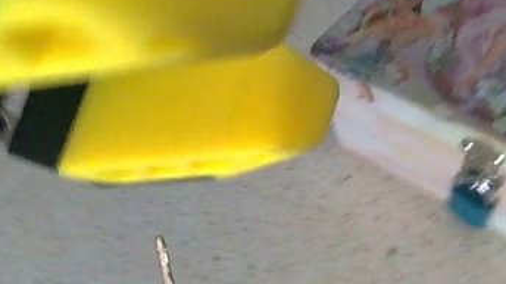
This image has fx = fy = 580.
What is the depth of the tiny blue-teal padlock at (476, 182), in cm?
30.2
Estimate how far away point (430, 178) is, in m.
0.35
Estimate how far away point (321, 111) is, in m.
0.12
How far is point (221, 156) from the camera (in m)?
0.12
